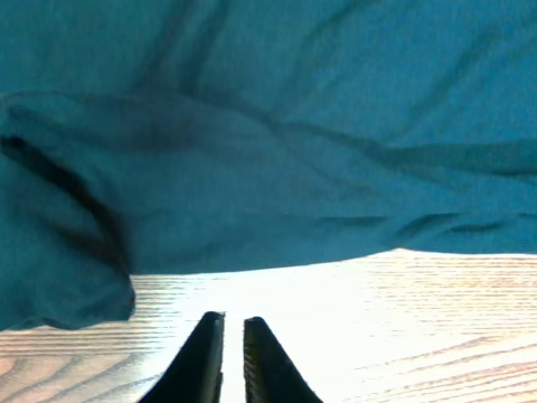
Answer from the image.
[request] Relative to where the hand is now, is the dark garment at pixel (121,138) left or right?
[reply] left
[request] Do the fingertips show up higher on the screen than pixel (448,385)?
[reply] Yes.
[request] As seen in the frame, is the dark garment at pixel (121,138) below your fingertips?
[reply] No.
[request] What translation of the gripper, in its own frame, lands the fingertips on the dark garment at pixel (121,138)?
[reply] Left 57 millimetres, then up 21 millimetres, then forward 107 millimetres.
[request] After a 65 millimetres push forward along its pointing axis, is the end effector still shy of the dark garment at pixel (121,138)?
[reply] Yes.
